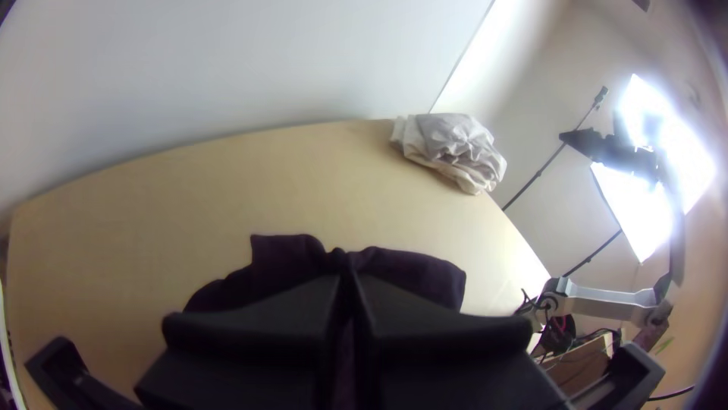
### am i right that the point at (156,93) is further from camera than the point at (474,47)
Reply YES or NO.
NO

### distance the point at (384,184) and the point at (156,93)
Roughly 21.6 inches

### What is the depth value of the point at (287,78)?
Roughly 23.4 inches

### The point at (233,219) from the point at (240,199), distance?
Roughly 1.7 inches

### quick q: the point at (233,219) under 40 inches from the cam? Reply YES or NO.
YES

### Guess how far the point at (535,143) is from the lens.
Roughly 56.6 inches

### What's the z-distance of the point at (384,184) from the camera?
Roughly 22.6 inches

### The point at (240,199) is less than 40 inches from camera, true? Reply YES or NO.
YES

